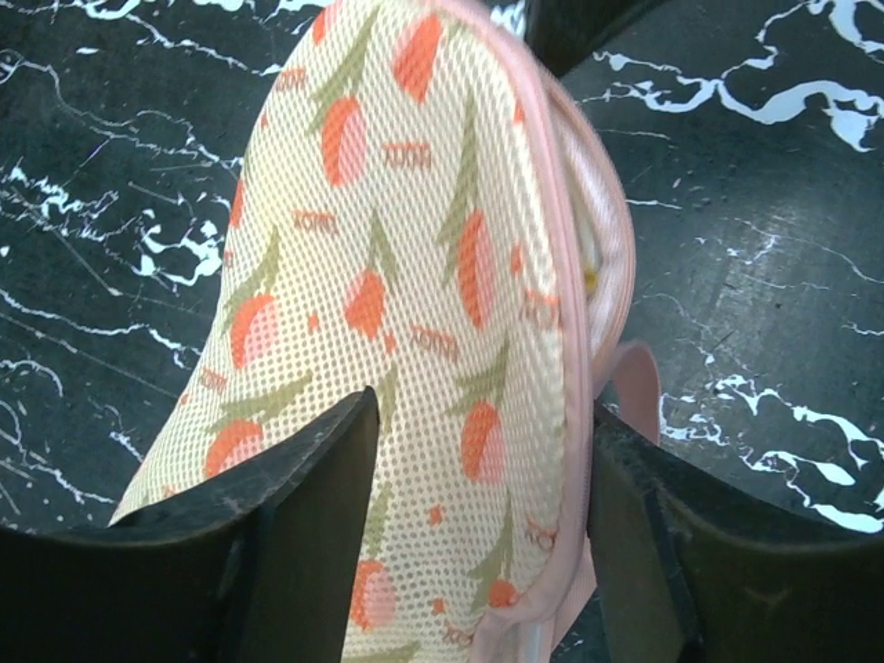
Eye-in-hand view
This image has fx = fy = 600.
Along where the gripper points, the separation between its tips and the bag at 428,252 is 2.8 cm.
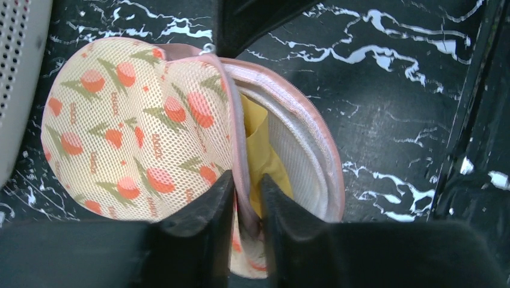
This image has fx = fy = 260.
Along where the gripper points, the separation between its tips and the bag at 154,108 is 5.3 cm.
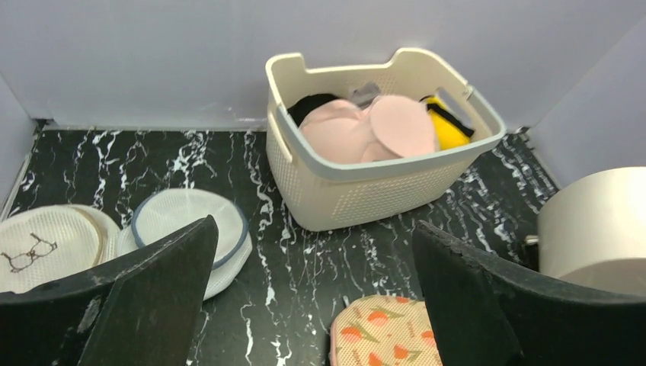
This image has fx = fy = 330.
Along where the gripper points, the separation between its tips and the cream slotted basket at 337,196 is 22.0 cm.
